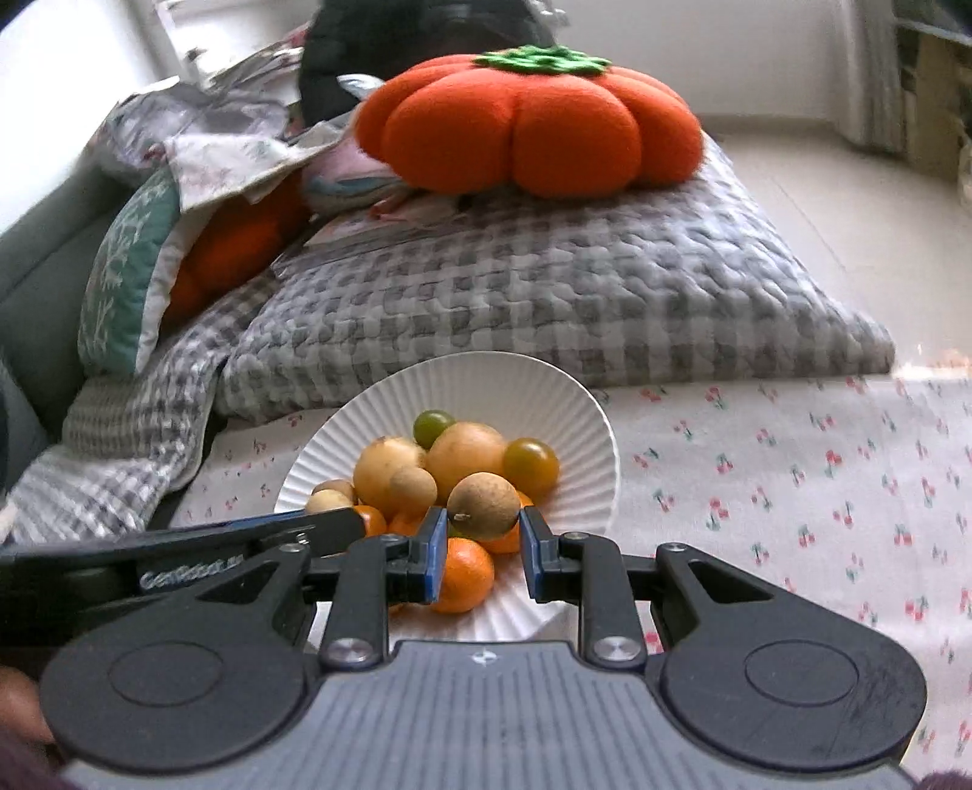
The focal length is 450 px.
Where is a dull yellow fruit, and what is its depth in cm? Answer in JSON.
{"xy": [484, 503], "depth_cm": 13.6}
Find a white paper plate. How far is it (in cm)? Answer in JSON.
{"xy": [521, 396], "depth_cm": 28.0}
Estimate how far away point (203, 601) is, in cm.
6.3
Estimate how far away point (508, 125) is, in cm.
31.1
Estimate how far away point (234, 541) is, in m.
0.113
